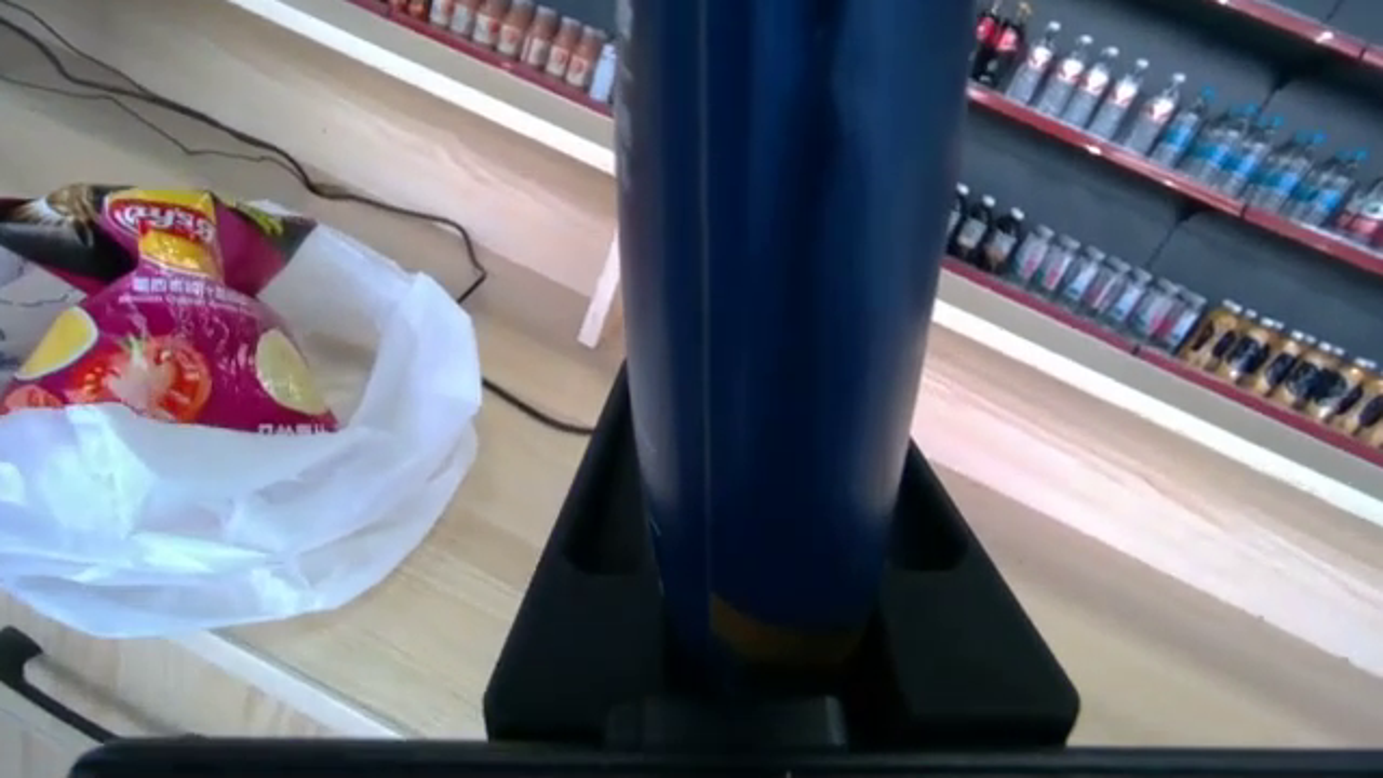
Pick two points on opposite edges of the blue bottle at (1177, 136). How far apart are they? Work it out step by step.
Real span ≈ 23.4 cm
Edge pixels: (1160, 163), (1209, 89)
Apparent span = √((1209 − 1160)² + (163 − 89)²) = 89 px
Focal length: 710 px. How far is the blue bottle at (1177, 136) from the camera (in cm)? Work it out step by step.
Distance = focal length × real span / apparent span = 710 × 23.4 / 89 = 186.7 cm
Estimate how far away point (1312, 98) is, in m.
1.813
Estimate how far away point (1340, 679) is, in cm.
63.8
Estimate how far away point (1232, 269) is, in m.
2.011
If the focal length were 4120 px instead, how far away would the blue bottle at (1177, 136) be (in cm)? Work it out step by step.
Distance = focal length × real span / apparent span = 4120 × 23.4 / 89 = 1083.2 cm
